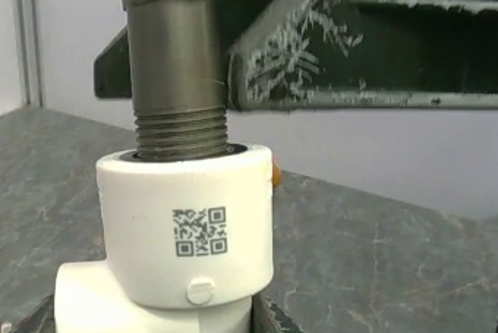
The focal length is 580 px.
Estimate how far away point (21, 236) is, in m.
0.587
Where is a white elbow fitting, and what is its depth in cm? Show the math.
Position in the image: (153, 319)
Edges: (57, 277), (271, 277)
Apparent size = 271 - 57 = 214 px
Real size: about 4.7 cm
Depth = focal length * real size / apparent size = 580 * 4.7 / 214 = 12.7 cm
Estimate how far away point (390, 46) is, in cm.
13.4
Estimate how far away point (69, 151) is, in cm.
77.0
